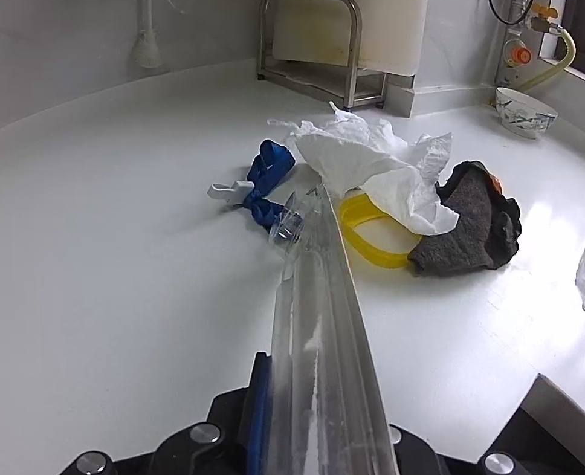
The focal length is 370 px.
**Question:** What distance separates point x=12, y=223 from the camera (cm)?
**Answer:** about 27.7 cm

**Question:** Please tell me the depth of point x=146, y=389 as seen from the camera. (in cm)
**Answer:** about 17.2 cm

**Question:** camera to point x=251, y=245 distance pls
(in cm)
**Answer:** about 26.6 cm

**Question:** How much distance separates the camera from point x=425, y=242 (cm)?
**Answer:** about 23.3 cm

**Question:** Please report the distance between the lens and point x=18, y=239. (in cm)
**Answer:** about 26.1 cm

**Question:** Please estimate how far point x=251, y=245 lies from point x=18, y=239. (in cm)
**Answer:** about 21.1 cm

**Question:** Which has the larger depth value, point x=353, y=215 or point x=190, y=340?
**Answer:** point x=353, y=215

